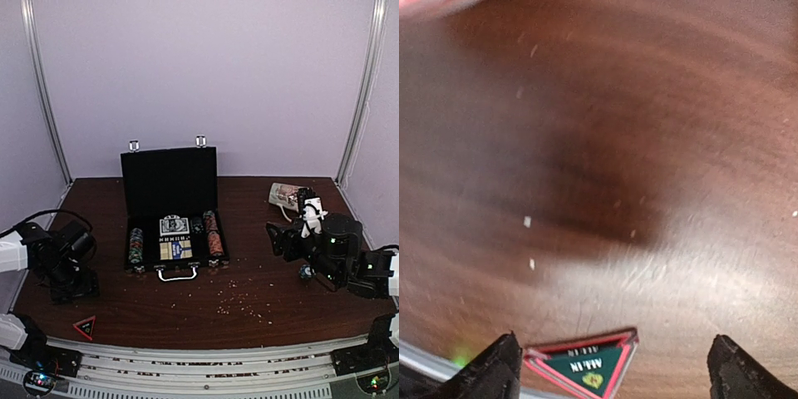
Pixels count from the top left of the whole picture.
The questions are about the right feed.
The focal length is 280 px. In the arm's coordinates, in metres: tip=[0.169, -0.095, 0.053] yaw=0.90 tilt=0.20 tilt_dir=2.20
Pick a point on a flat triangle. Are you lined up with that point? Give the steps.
Flat triangle: pixel (588, 363)
Spot straight below the gripper: (609, 289)
Gap right in the image: about -0.012 m
Gap up in the image: about -0.051 m
Image right, in the arm's axes = (cos(yaw), sin(yaw)) = (cos(0.90), sin(0.90)) = (0.622, 0.783)
Image up, in the arm's axes = (-sin(yaw), cos(yaw)) = (-0.783, 0.622)
Move = gap right * image right + gap up * image up = -0.012 * (0.622, 0.783) + (-0.051) * (-0.783, 0.622) = (0.032, -0.041) m
Goal = tip + move = (0.169, -0.095) + (0.032, -0.041) = (0.201, -0.136) m
Distance to move = sqrt(0.032^2 + (-0.041)^2) = 0.052 m
Lined up (within 0.02 m)? 0.052 >= 0.02, so no
